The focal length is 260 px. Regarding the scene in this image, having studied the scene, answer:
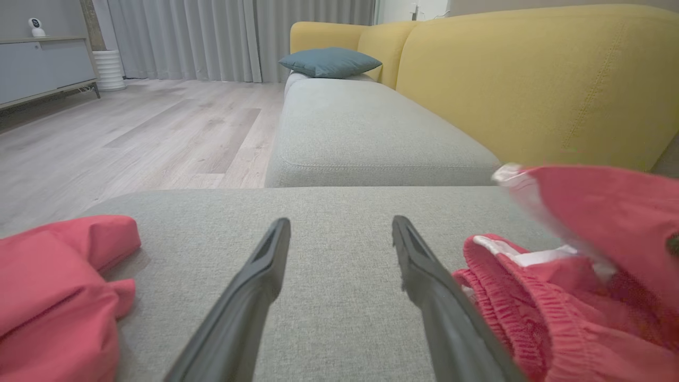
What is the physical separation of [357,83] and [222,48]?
8.666ft

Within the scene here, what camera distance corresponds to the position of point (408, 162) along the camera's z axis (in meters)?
0.558

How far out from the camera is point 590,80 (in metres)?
0.467

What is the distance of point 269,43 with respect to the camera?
313.1cm

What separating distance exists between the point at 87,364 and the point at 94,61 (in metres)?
3.146

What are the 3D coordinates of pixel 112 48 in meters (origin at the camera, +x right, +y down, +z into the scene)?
(-2.591, -1.762, 2.803)

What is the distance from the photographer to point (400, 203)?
34.5 cm

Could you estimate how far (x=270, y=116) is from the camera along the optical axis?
2.000 metres

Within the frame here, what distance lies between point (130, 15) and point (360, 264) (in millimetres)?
4117

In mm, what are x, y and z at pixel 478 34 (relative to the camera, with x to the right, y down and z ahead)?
(433, -525, 786)

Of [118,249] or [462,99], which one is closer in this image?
[118,249]

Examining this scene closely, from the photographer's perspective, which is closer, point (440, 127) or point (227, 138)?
point (440, 127)

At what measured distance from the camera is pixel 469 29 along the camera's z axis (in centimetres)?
84.5

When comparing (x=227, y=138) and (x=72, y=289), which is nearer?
(x=72, y=289)

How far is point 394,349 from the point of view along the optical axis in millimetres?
174

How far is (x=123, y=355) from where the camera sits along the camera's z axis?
0.534 ft

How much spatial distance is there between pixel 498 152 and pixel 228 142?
4.439 feet

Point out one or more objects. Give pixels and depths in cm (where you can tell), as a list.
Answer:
- teal pillow (329, 61): 148.1 cm
- shorts (530, 302)
